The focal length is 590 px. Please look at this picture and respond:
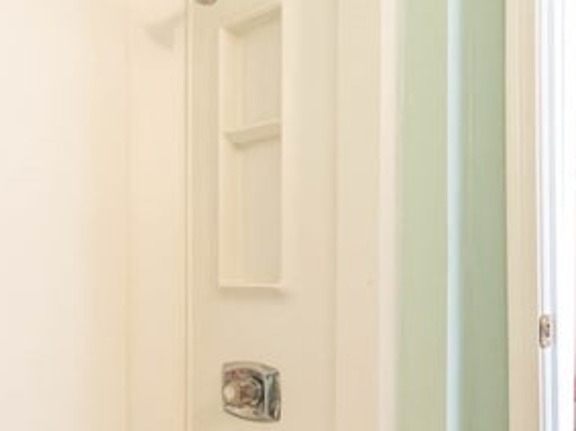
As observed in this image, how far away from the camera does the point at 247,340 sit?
52.5 inches

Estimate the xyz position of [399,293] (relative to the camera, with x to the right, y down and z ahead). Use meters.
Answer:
(0.21, 0.15, 1.13)

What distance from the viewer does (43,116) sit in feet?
4.24

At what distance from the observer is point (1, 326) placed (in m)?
1.17

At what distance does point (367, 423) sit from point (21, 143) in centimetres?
92

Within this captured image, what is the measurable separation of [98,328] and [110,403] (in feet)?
0.61

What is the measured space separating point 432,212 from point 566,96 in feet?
1.15

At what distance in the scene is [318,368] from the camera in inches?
47.3

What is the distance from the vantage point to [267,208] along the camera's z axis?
1.39 metres

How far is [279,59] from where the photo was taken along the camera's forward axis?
139 centimetres

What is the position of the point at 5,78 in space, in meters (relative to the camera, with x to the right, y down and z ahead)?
(-0.61, -0.29, 1.24)

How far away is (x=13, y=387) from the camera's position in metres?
1.17

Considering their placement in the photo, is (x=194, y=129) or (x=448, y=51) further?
(x=194, y=129)

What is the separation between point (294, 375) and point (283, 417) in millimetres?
98

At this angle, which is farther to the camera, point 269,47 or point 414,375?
point 269,47

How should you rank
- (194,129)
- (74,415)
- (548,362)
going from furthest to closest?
(194,129), (74,415), (548,362)

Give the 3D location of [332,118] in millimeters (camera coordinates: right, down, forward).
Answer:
(83, -189, 1241)

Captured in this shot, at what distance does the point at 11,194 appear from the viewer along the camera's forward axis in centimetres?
122

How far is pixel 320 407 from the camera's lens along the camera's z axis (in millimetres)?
1186

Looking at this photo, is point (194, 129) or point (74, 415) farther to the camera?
point (194, 129)

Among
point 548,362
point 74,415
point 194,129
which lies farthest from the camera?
point 194,129

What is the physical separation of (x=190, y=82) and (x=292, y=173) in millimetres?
432

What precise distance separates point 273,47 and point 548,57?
1.89 ft
